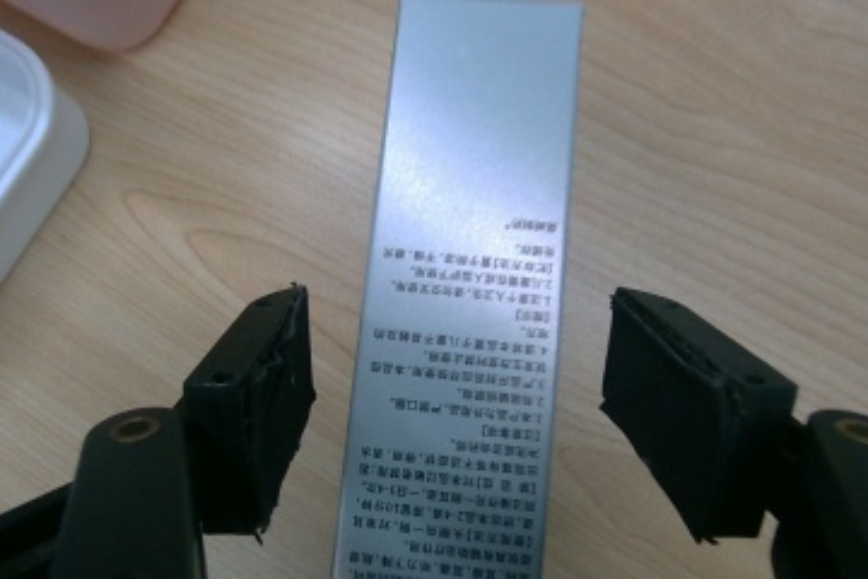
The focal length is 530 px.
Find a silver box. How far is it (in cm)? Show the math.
Position in the image: (471, 276)
Opposite edges: (365, 283), (560, 298)
Size in the image = √((560 - 365)² + (298 - 283)²) = 196 px
Real size ≈ 3.3 cm
Depth = focal length · real size / size in the image = 530 · 3.3 / 196 = 8.9 cm
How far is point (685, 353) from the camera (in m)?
0.077
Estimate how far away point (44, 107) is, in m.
0.162
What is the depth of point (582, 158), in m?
0.186
